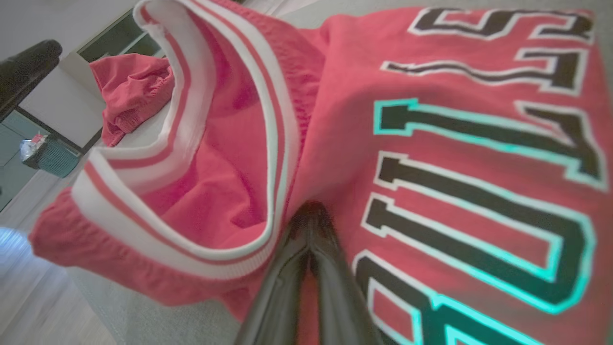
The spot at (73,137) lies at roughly 1681 mm from the camera.
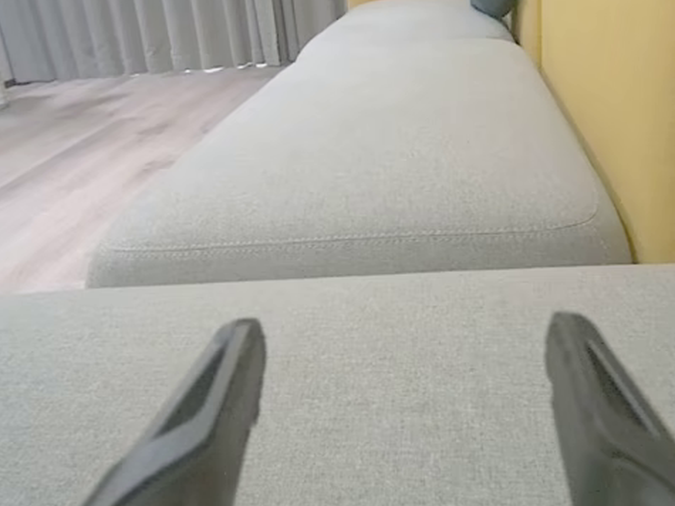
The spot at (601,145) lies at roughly 815 mm from the camera.
